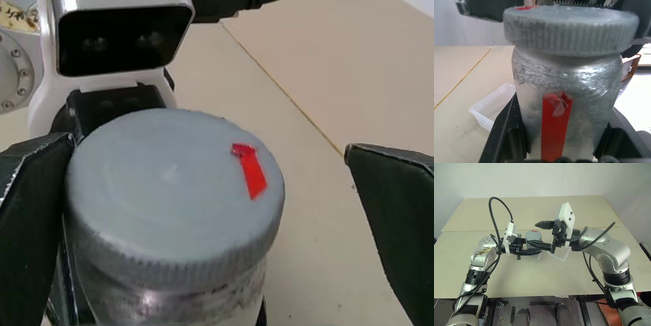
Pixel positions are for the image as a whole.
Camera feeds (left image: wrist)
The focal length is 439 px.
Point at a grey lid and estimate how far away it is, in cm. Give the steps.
Pixel: (170, 185)
Opposite edges: (68, 199), (283, 199)
Span in pixels = 283 - 68 = 215 px
True span ~ 4.3 cm
Depth = focal length * true span / span in pixels = 439 * 4.3 / 215 = 8.8 cm
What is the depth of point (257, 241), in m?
0.081
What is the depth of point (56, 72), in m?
0.150
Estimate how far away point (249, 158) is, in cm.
9.6
